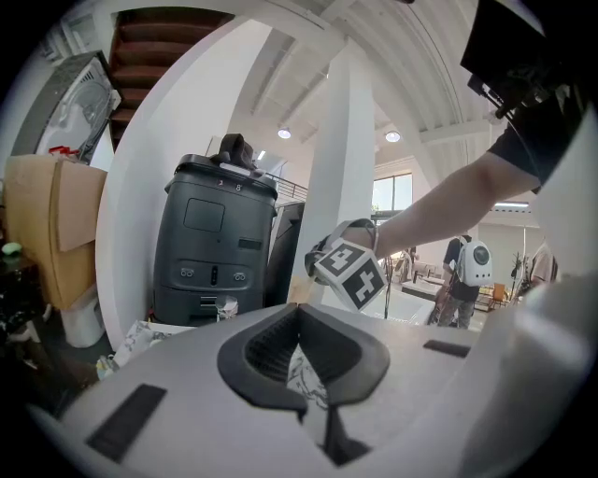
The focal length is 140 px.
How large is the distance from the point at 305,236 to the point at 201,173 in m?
0.531

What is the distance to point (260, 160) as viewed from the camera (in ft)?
18.656

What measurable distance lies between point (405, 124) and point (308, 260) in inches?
224.35

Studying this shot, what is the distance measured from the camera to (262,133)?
483.7 cm

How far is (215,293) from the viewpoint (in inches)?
21.84

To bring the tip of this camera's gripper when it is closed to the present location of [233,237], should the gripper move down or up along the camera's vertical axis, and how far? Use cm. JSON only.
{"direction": "up", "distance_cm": 4.6}

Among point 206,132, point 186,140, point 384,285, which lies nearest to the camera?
point 384,285

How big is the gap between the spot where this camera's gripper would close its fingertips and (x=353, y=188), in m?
0.508

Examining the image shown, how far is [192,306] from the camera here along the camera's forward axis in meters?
0.496

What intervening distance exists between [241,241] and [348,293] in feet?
1.826

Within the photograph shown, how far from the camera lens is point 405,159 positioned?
4456 millimetres

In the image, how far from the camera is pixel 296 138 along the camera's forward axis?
5435mm

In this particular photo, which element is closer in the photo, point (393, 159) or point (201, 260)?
point (201, 260)

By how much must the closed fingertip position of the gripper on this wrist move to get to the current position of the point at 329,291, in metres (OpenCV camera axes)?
(0.105, 0.148, 0.372)

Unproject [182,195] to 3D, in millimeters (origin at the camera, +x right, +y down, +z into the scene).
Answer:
(-473, -166, 472)

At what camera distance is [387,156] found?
16.160 ft

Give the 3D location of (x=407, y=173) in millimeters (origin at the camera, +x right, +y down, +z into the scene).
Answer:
(4478, -2571, 4612)

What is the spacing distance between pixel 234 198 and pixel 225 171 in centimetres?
12.3

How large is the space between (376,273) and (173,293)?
72.4cm

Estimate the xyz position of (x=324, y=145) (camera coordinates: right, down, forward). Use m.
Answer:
(0.129, -0.443, 0.610)

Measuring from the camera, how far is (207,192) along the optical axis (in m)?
0.521

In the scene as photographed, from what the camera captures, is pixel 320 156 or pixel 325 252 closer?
pixel 325 252

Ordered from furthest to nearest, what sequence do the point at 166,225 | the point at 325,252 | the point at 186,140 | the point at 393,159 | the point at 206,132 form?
the point at 393,159
the point at 206,132
the point at 186,140
the point at 166,225
the point at 325,252

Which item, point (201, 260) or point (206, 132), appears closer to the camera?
point (201, 260)

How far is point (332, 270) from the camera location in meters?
0.183

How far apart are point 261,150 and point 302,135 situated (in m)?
1.880

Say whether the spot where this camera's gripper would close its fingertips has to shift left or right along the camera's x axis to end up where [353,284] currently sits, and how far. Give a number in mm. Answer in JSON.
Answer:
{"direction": "right", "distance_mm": 63}
